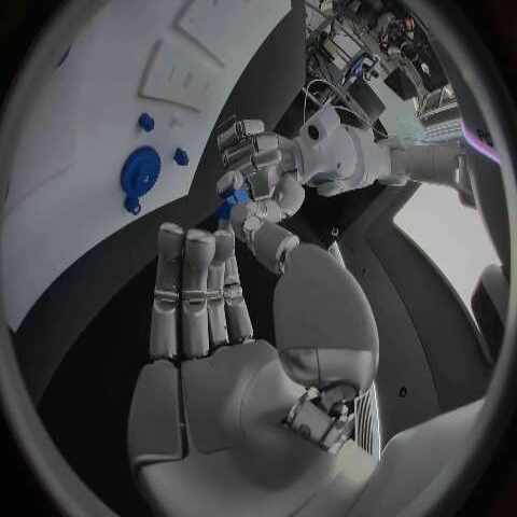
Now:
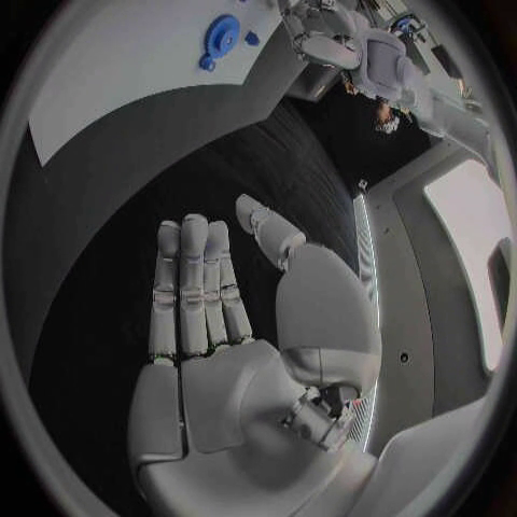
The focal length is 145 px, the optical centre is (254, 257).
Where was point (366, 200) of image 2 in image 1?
[340, 247]
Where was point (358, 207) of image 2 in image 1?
[333, 255]
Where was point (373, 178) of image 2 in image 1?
[343, 224]
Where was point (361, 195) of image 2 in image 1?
[335, 242]
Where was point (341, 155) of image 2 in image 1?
[311, 211]
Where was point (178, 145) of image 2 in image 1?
[129, 269]
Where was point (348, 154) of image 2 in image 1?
[317, 208]
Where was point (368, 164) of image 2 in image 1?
[337, 212]
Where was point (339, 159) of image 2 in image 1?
[310, 215]
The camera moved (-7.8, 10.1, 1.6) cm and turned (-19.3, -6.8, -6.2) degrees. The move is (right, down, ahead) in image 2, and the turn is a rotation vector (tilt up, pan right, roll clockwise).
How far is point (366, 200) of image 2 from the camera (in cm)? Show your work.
Match in image 1: (340, 247)
Lens distortion: too large to triangulate
Depth by eye ≈ 240.6 cm
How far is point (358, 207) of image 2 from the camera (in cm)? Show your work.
Match in image 1: (333, 255)
Lens distortion: too large to triangulate
Depth by eye ≈ 251.7 cm
